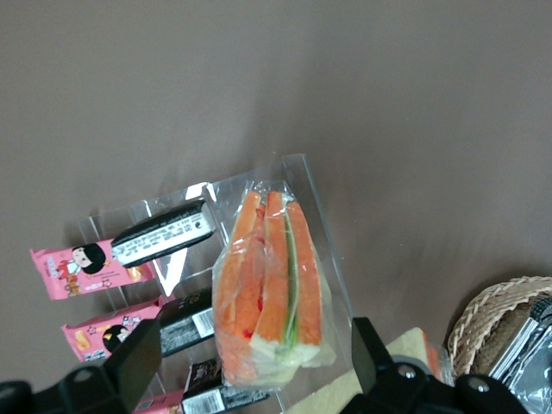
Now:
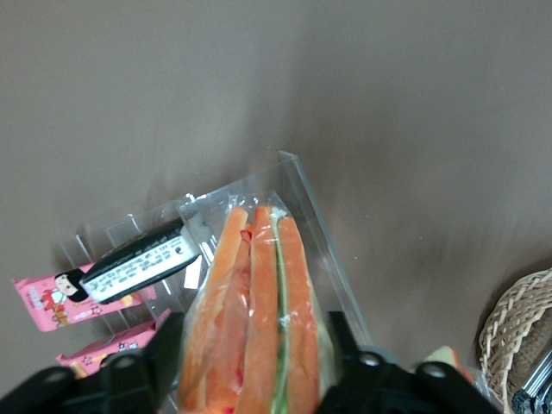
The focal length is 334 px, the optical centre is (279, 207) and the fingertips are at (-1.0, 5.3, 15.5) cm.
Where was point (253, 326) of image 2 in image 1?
[270, 270]
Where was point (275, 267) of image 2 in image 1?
[285, 236]
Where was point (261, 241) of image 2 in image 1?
[273, 217]
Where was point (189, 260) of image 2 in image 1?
[206, 235]
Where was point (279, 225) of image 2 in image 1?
[288, 206]
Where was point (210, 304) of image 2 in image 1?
[235, 255]
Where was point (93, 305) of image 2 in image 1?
[104, 278]
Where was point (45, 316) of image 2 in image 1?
[58, 284]
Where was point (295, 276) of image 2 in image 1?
[301, 243]
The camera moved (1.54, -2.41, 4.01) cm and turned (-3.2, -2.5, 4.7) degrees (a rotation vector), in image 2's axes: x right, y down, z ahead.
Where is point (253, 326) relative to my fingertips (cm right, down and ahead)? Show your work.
In image 1: (270, 270)
Lens distortion: small
With the camera's turn undone = (270, 270) rotated by (3.2, 2.5, -4.7) degrees = (289, 251)
Shift in y = 251 - 326 = -75 px
Pixels from centre = 251 - 207 = 44 px
Depth = (focal length * move down - pixels from centre * move ahead) / shift = (334 * (-2.41) - 44 * 4.01) / (-75) = (-804.94 - 176.44) / (-75) = -981.38 / (-75) = 13.1 cm
Right of the camera = (x - centre x) * depth / focal length = (253 - 279) * 13.1 / 334 = -1.0 cm
Down from the camera = (y - centre y) * depth / focal length = (326 - 207) * 13.1 / 334 = 4.7 cm
From the fingertips = (right, down, depth) - fingertips = (-1.0, 4.7, 13.1) - (-1.0, 5.3, 15.5) = (0.0, -0.6, -2.4) cm
Would closing now pinch that exact spot? yes
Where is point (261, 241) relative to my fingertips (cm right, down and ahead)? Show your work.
In image 1: (273, 217)
Lens distortion: small
With the camera's turn undone = (273, 217) rotated by (3.2, 2.5, -4.7) degrees = (288, 198)
Shift in y = 198 - 241 = -43 px
Pixels from centre = 198 - 207 = -9 px
Depth = (focal length * move down - pixels from centre * move ahead) / shift = (334 * (-2.41) - (-9) * 4.01) / (-43) = (-804.94 - (-36.09)) / (-43) = -768.85 / (-43) = 17.9 cm
Right of the camera = (x - centre x) * depth / focal length = (261 - 279) * 17.9 / 334 = -1.0 cm
Down from the camera = (y - centre y) * depth / focal length = (241 - 207) * 17.9 / 334 = 1.8 cm
From the fingertips = (right, down, depth) - fingertips = (-1.0, 1.8, 17.9) - (-1.0, 5.3, 15.5) = (0.0, -3.5, 2.4) cm
Would closing now pinch that exact spot? no
